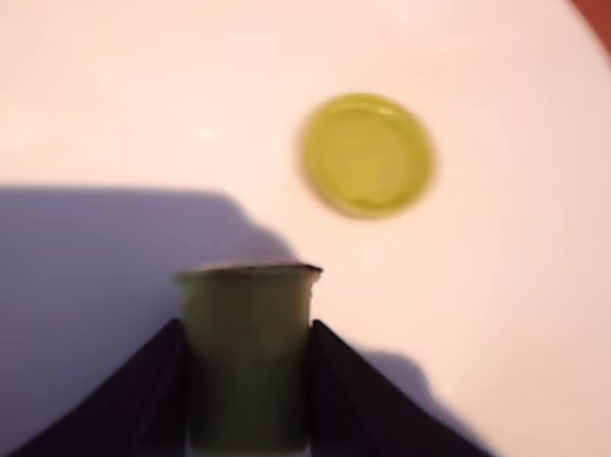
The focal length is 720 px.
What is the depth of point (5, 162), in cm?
15.2
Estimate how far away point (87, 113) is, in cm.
15.9
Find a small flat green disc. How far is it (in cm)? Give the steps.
Pixel: (366, 154)
Edge pixels: (299, 155), (434, 155)
Apparent span = 434 - 299 = 135 px
Real span ≈ 3.2 cm
Distance from the camera = focal length · real span / apparent span = 720 · 3.2 / 135 = 17.1 cm
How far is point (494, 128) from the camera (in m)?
0.17
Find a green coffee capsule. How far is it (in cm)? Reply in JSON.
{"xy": [244, 348], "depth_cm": 11.5}
